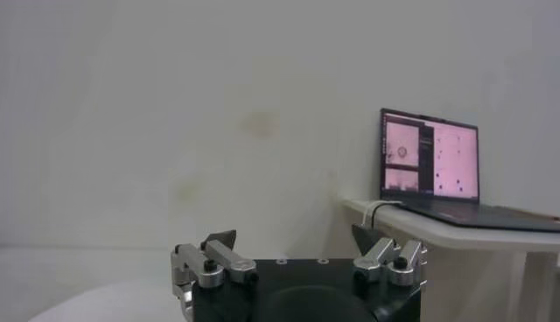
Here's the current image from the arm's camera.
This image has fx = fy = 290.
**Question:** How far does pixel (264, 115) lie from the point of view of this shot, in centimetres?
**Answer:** Approximately 70.7 centimetres.

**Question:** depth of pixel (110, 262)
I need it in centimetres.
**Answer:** Pixel (110, 262) sits about 56.5 centimetres away.

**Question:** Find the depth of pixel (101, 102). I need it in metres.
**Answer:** About 0.612 metres from the camera.

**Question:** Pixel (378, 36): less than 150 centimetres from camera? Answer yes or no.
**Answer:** Yes.

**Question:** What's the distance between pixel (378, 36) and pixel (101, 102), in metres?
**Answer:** I'd say 0.709 metres.

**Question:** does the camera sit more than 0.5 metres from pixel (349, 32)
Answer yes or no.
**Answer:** Yes.

